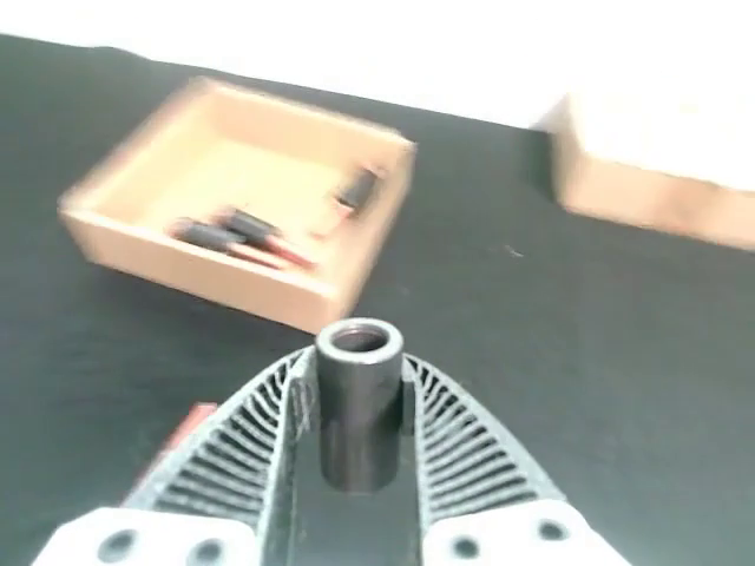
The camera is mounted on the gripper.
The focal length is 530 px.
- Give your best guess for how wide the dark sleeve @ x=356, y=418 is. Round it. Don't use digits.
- Two centimetres
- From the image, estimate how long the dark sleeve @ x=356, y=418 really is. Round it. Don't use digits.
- Four centimetres
